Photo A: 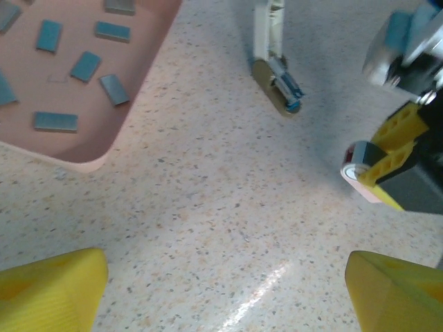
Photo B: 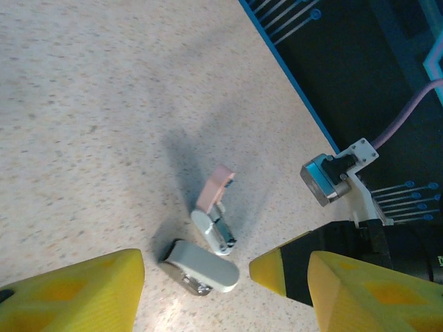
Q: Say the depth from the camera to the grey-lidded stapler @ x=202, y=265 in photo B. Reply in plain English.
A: The camera is 239 millimeters from the grey-lidded stapler @ x=202, y=265 in photo B.
